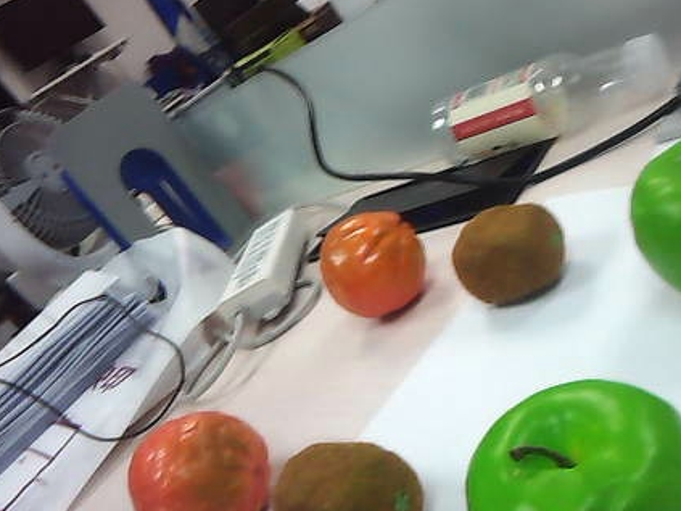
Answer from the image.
How far would I have to move to get from the point at x=667, y=500 to the point at x=617, y=147 in a straight line? Answer in inches. Answer in JSON.
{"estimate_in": 15}
Farther one, the point at x=617, y=147 or the point at x=39, y=469? Answer in JSON.
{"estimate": "point at x=39, y=469"}
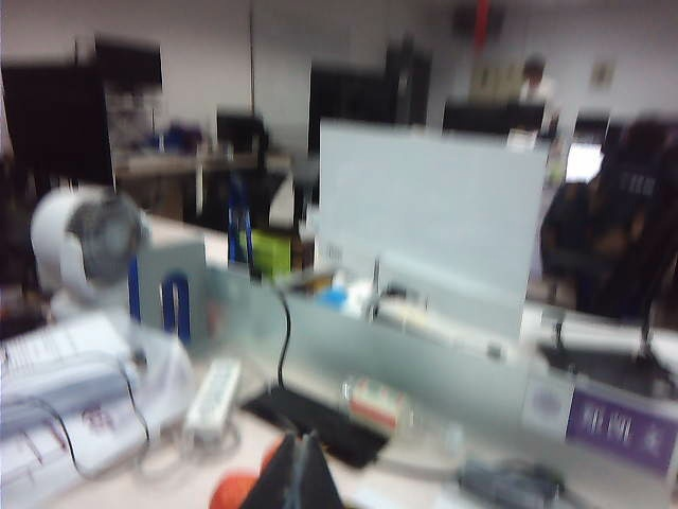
How far would I have to move to get from the point at x=157, y=102 to the point at x=644, y=105 in a straight line? Answer in inches. Answer in JSON.
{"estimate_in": 195}
Farther one, the point at x=360, y=445 or the point at x=644, y=105? Answer in JSON.
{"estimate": "point at x=644, y=105"}
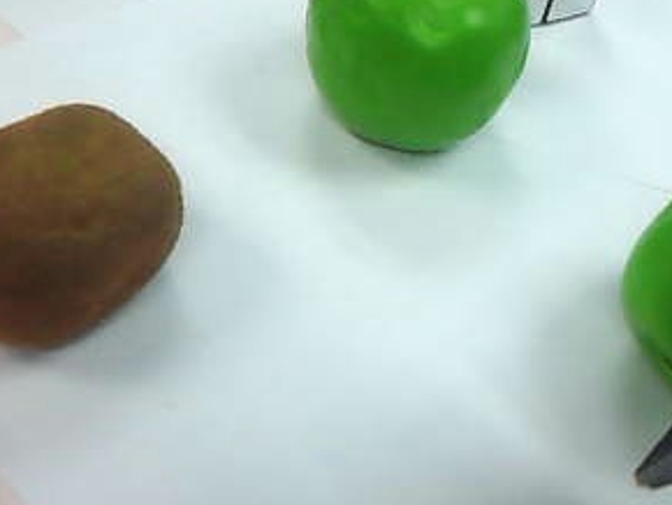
How far would I have to move to get from the point at x=137, y=137 to the point at x=524, y=126 in a straight line? Answer in inches. Answer in JSON.
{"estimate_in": 7}
Farther one, the point at x=524, y=126 or the point at x=633, y=306? Answer in JSON.
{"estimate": "point at x=524, y=126"}
